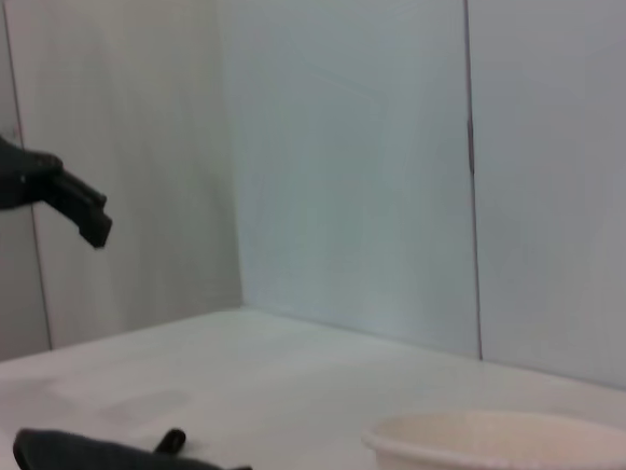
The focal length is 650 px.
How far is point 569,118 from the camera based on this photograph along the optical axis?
1.625 ft

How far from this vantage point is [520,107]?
20.64 inches

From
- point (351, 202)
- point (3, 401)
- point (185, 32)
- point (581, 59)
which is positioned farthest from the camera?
point (185, 32)

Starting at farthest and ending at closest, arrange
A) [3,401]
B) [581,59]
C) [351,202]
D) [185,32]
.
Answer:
1. [185,32]
2. [351,202]
3. [3,401]
4. [581,59]

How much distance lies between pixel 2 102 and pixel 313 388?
934 millimetres

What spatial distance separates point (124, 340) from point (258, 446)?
13.94 inches

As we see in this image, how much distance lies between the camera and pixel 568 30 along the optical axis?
48.7cm

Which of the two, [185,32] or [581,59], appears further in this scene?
[185,32]

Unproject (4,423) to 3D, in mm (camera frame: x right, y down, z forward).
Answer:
(-242, 148, 521)

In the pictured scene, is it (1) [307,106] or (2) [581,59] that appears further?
(1) [307,106]

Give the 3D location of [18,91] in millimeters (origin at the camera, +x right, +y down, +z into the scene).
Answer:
(-541, -265, 1211)

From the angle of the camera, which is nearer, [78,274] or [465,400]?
[465,400]

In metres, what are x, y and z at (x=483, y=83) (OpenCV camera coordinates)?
(0.143, -0.127, 0.548)

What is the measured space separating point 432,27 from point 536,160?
0.157 m

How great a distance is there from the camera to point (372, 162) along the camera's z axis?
2.163 ft

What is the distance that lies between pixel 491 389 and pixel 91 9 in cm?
93.0

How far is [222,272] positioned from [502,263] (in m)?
0.600

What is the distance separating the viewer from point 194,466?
1.162 feet

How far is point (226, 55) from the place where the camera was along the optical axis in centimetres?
84.1

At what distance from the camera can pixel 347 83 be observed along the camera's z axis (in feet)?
2.210

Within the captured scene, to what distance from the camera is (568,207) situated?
50.6 centimetres

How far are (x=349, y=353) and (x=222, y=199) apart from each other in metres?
0.486

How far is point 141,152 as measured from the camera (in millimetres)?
1095
